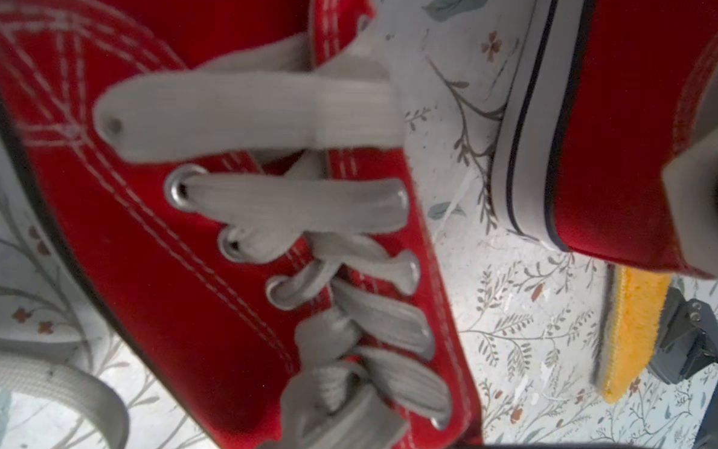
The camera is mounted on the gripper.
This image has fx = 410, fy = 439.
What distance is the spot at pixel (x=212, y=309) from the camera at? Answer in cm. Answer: In this image, the depth of the spot at pixel (x=212, y=309) is roughly 8.9 centimetres.
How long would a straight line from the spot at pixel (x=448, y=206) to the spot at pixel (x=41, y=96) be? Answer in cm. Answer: The segment joining the spot at pixel (x=448, y=206) and the spot at pixel (x=41, y=96) has a length of 15.2 centimetres.
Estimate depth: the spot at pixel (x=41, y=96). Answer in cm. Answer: The z-distance from the camera to the spot at pixel (x=41, y=96) is 6.4 centimetres.
